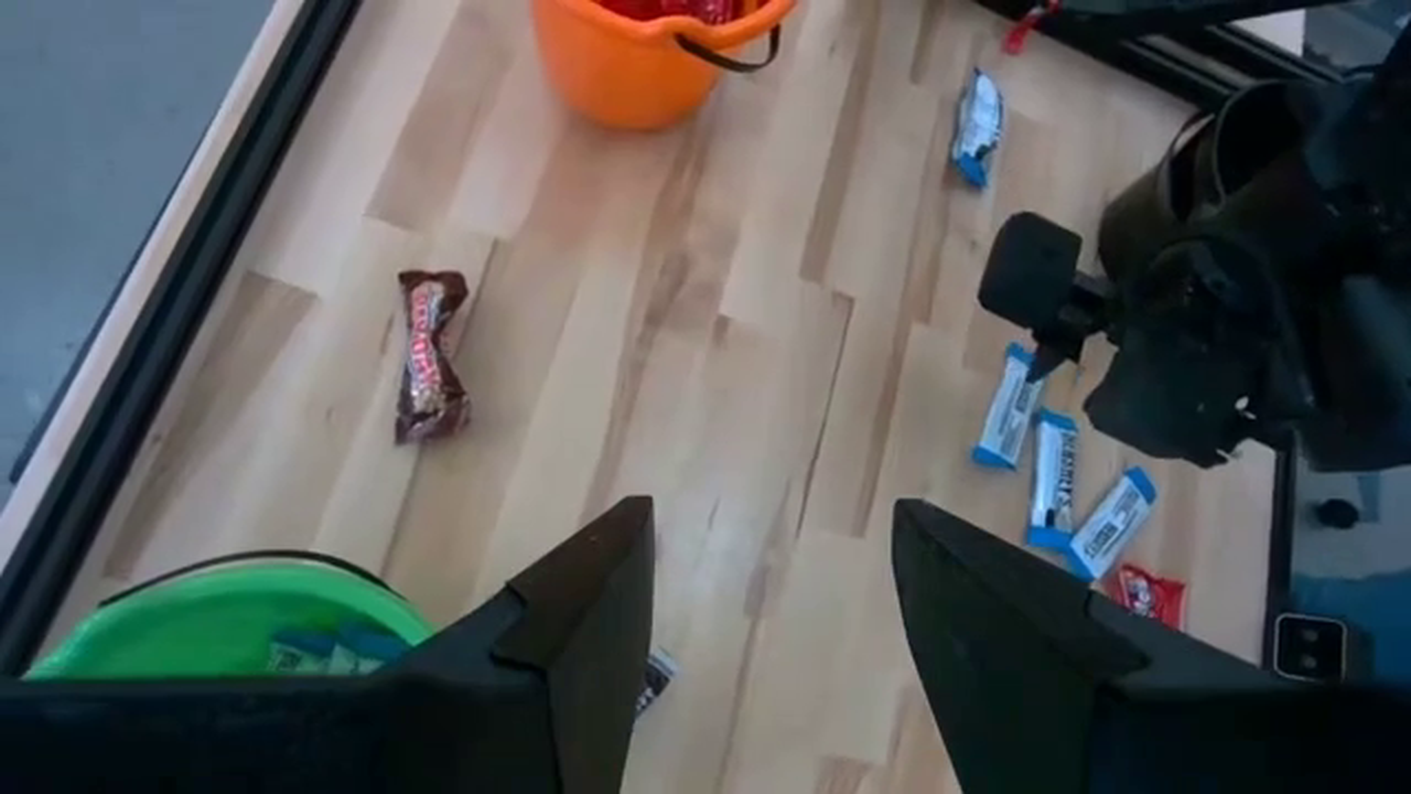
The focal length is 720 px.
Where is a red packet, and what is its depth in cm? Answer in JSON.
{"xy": [1149, 594], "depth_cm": 47.9}
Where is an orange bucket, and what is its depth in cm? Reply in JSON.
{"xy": [633, 69], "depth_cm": 38.2}
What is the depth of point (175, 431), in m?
0.37
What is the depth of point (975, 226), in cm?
52.0
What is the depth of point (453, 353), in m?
0.41
